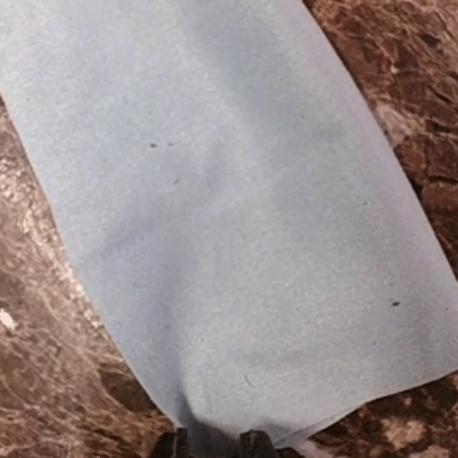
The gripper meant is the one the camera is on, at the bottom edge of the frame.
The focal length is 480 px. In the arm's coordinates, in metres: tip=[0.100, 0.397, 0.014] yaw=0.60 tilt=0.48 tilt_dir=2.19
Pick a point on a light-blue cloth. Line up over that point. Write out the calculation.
Light-blue cloth: at (257, 255)
Going straight down, the gripper lands at: (213, 445)
Offset right in the picture ≈ 0.009 m
Offset up in the picture ≈ 0.042 m
Picture right, in the arm's axes = (cos(yaw), sin(yaw)) = (cos(0.60), sin(0.60)) = (0.825, 0.565)
Picture up, in the arm's axes = (-sin(yaw), cos(yaw)) = (-0.565, 0.825)
Move = offset right × picture right + offset up × picture up = 0.009 × (0.825, 0.565) + 0.042 × (-0.565, 0.825) = (-0.016, 0.040) m
Goal = tip + move = (0.100, 0.397) + (-0.016, 0.040) = (0.084, 0.437) m
Length of the move = √((-0.016)² + 0.040²) = 0.043 m
Lined up before the move (within 0.02 m)? 0.043 ≥ 0.02, so no
